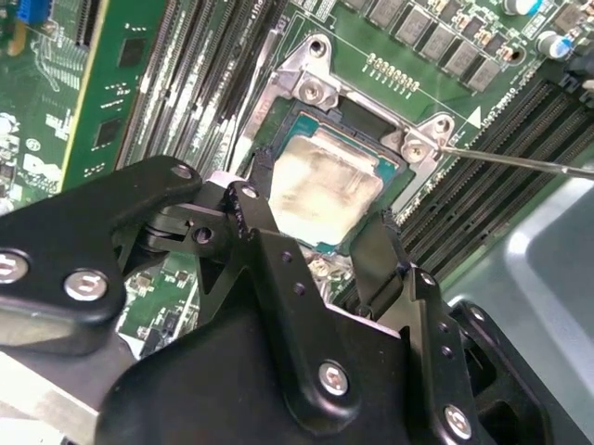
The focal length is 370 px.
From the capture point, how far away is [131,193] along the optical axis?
0.280 ft

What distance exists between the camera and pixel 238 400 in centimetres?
5.8

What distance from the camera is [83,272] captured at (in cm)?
6.1

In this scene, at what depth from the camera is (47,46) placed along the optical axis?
0.127 m

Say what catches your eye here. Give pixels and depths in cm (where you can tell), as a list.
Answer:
- thin locking lever (520, 164)
- cpu (320, 190): 14.9 cm

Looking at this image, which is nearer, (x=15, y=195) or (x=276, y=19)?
(x=276, y=19)

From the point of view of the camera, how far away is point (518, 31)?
122mm

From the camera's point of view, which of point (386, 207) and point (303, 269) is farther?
point (386, 207)

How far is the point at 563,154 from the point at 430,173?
5.2 cm

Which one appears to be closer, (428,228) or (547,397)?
(547,397)

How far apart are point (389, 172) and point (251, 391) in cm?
10.9

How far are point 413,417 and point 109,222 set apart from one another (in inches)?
2.77

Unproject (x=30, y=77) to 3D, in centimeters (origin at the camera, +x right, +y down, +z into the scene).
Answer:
(-9.7, -5.3, 13.3)

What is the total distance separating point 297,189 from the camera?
0.490 feet

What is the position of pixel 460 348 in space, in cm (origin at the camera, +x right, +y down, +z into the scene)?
(4.0, 3.1, 8.9)

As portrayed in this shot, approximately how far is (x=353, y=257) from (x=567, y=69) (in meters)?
0.097

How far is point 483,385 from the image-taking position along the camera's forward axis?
96mm

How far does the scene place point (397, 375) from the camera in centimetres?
7.9
